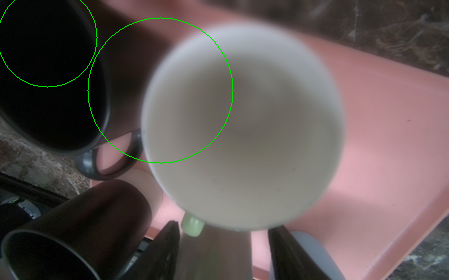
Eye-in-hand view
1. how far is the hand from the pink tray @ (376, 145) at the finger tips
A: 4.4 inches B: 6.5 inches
B
